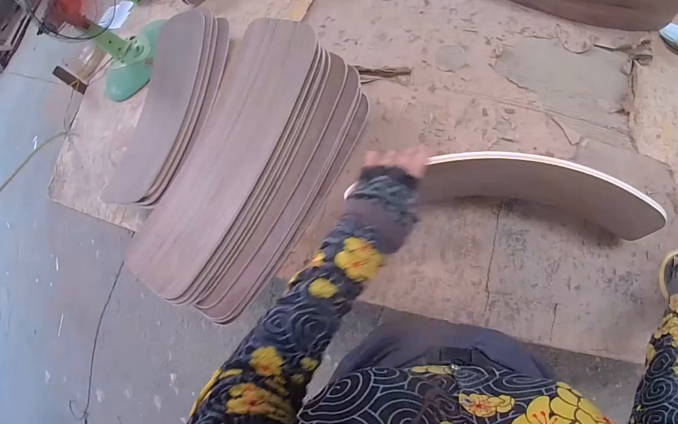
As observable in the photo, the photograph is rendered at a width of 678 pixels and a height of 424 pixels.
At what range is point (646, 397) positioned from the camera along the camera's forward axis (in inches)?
12.74

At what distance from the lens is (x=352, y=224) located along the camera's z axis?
484mm

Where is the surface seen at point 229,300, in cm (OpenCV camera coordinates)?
(-20.1, 15.2, 63.9)

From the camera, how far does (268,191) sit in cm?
66.1

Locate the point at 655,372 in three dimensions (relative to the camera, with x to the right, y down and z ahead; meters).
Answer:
(0.423, 0.217, 0.338)

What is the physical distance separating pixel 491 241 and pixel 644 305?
1.129 feet

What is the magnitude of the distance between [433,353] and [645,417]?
0.300 metres

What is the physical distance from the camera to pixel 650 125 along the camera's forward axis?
1.970 ft

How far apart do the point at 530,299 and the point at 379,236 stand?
1.083 ft

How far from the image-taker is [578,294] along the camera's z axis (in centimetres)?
57.0

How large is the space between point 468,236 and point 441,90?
31.1 cm

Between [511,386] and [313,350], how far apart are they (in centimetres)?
22.6

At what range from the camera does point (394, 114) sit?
74.3 cm

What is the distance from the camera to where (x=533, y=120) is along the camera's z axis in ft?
2.207

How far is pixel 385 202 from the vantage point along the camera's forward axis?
48.2 cm

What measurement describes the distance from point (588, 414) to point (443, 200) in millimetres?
494

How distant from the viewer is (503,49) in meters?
0.715

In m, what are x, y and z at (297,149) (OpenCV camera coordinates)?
(-0.078, -0.114, 0.682)
